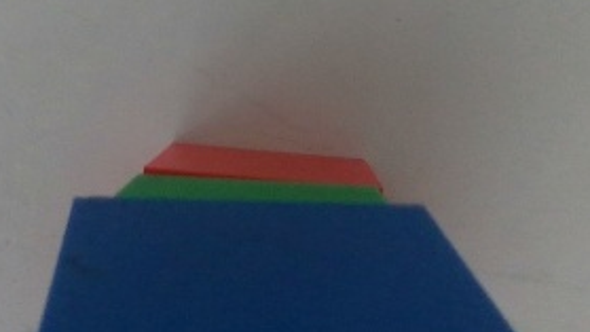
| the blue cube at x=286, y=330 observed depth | 10.6 cm |
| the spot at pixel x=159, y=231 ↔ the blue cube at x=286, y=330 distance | 3.4 cm |
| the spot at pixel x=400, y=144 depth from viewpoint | 24.4 cm |
